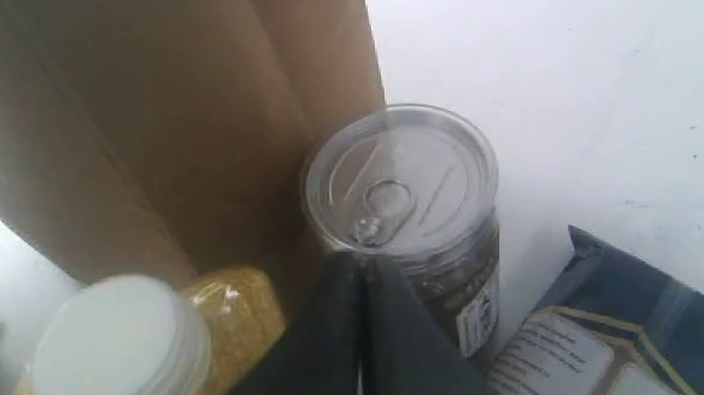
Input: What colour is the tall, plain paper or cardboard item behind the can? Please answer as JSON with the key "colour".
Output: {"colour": "brown"}
Input: which one closer to gripper, the yellow bottle at pixel (135, 357) or the can at pixel (400, 192)? Reply in plain English.
Output: Nearer: the yellow bottle
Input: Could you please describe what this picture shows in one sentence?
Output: A dark gripper reaches towards a can with a pull-tab lid, which stands among a lidded container with golden contents, a brown paper or cardboard item and a dark printed packet.
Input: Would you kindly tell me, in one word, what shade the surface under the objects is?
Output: White
